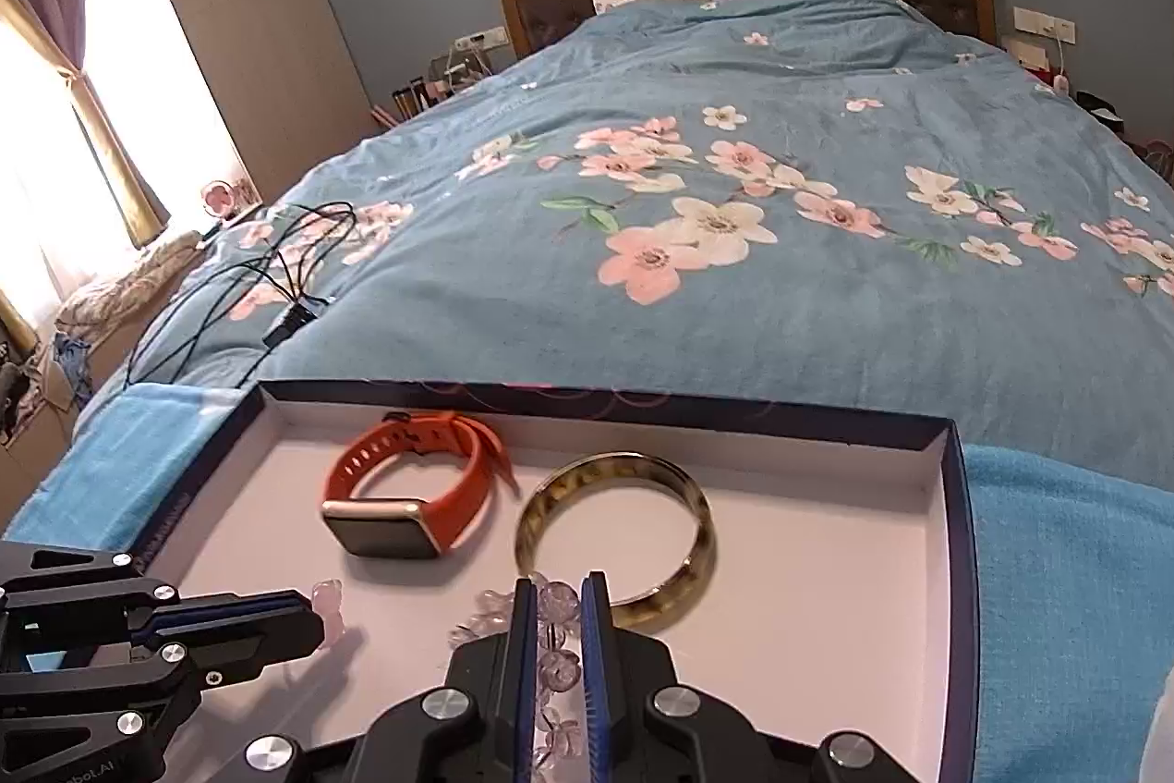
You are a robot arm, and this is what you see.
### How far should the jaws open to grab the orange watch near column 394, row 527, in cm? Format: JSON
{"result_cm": 6.7}

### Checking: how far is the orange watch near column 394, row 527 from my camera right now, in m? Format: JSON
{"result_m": 0.180}

